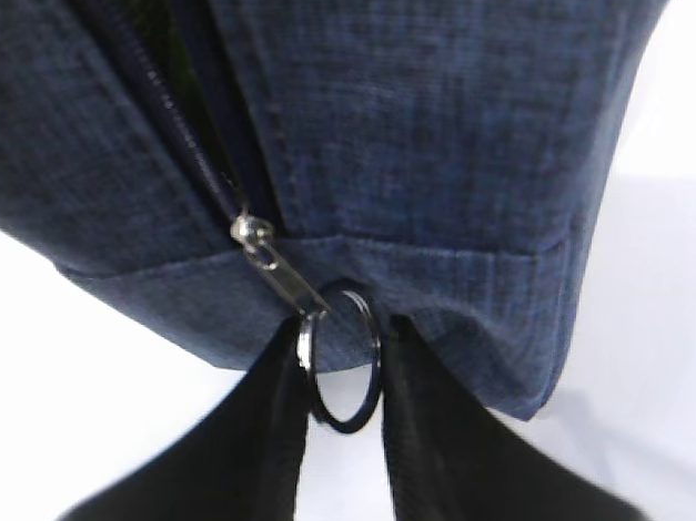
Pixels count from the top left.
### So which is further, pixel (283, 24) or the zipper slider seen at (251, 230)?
the zipper slider seen at (251, 230)

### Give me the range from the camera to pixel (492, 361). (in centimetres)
13.3 centimetres

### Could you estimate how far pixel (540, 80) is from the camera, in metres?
0.060 metres

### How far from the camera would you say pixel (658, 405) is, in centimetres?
14.4 centimetres

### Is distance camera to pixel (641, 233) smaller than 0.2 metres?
yes

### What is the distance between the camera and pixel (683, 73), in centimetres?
19.7 centimetres

